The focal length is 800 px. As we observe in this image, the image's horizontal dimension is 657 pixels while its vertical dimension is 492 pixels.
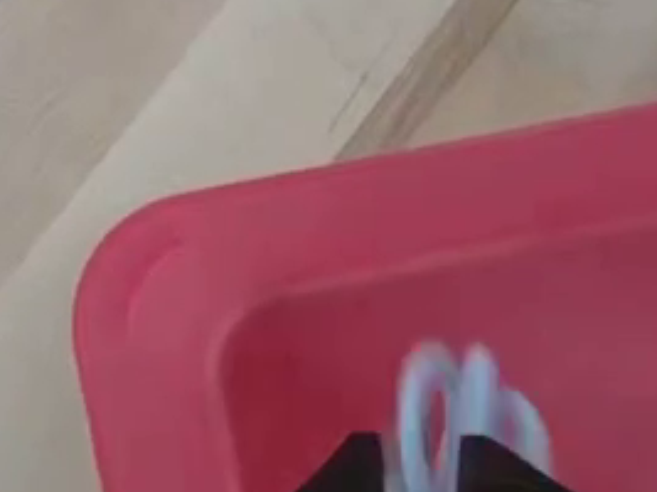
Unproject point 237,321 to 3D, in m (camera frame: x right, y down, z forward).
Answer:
(-0.021, 0.018, 0.184)

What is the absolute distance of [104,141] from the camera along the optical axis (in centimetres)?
19.3

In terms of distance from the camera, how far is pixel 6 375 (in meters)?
0.183

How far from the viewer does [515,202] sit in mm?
184

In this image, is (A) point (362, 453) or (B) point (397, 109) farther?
(B) point (397, 109)

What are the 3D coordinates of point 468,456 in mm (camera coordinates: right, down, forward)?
(17, 26, 96)

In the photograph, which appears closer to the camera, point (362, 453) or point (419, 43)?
point (362, 453)

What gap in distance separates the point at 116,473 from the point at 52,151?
99mm

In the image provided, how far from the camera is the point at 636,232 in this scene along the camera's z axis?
0.612ft

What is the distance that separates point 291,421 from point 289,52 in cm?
8.8

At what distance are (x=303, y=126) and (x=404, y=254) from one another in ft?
0.128

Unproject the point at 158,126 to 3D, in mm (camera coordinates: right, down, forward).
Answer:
(-40, -28, 194)

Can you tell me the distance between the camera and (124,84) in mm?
196

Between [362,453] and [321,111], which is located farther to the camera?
[321,111]

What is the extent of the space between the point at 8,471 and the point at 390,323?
94 millimetres

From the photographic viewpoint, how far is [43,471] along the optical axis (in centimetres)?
17.9

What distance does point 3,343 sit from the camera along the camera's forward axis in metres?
0.185

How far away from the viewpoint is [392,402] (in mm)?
179

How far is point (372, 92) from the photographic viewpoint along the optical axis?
19.5 cm

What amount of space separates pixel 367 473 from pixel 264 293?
9.9cm

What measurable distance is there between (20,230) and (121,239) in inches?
3.08
